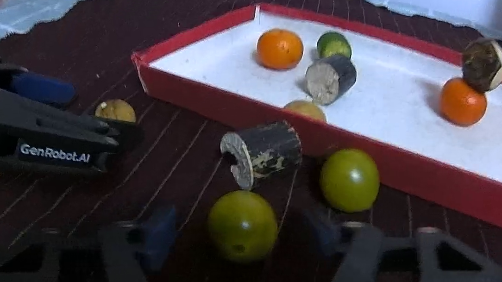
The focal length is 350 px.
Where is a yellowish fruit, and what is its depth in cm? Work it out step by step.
Position in the image: (304, 107)
Edge pixels: (289, 102), (324, 113)
Span in pixels = √((324 - 289)² + (113 - 102)²) = 37 px
Physical span ≈ 2.3 cm
Depth = focal length · physical span / span in pixels = 350 · 2.3 / 37 = 21.8 cm
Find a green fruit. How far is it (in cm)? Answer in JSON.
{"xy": [348, 180], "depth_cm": 16.4}
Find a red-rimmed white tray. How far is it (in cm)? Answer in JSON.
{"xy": [498, 170], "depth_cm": 19.3}
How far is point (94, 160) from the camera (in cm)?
14.3
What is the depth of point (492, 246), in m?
0.14
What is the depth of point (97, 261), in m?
0.08
